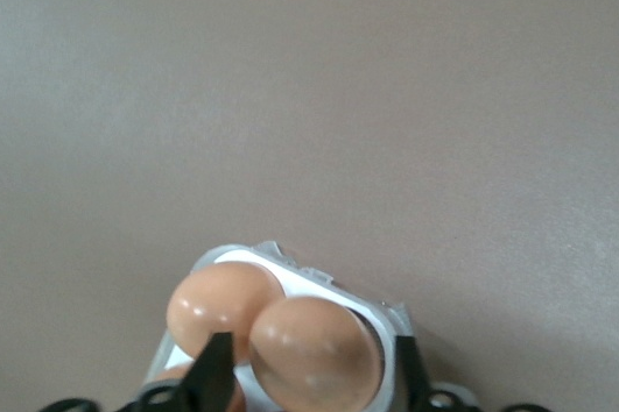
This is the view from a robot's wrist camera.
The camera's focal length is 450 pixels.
### Where in the image do you see the box, and how far from the camera (in centimetres)?
<319, 281>, 18.9 centimetres

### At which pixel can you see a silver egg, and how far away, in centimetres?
I don't see any silver egg in this image.

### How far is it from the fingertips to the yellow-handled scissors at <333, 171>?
I can't tell, because I don't see any yellow-handled scissors.

### Seen from my wrist camera, is the egg at <315, 353> above or below my line, and how far?
Estimate: 1.1 centimetres up.

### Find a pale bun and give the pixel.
I can't answer that: there isn't a pale bun in the photo.

